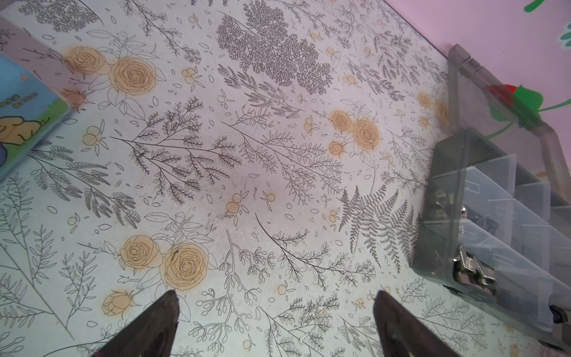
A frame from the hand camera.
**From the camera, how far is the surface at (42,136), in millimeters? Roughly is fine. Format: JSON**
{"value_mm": 165}

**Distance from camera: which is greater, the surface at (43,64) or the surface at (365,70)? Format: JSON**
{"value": "surface at (365,70)"}

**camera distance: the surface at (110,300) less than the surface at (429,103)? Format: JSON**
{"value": true}

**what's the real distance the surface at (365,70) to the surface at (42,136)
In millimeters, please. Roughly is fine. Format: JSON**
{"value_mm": 374}

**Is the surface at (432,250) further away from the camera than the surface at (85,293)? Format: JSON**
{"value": true}

